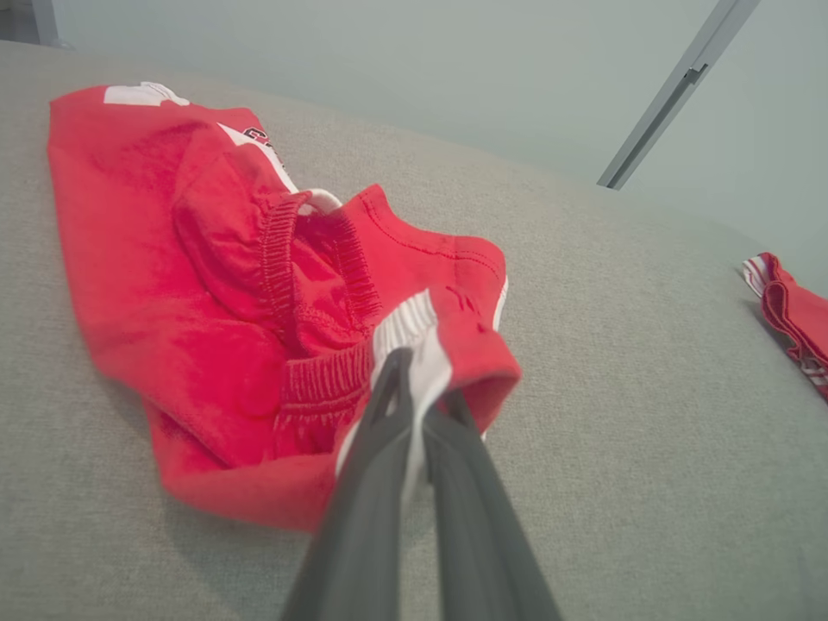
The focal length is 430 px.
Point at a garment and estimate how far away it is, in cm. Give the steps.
Pixel: (241, 279)
Endpoints: (159, 468), (312, 190)
Size in pixels = √((312 - 159)² + (468 - 190)²) = 317 px
True size ≈ 14.6 cm
Distance from the camera = focal length · true size / size in pixels = 430 · 14.6 / 317 = 19.8 cm
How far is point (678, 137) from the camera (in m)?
0.814
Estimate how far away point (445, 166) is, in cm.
40.1
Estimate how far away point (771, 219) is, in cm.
99.0
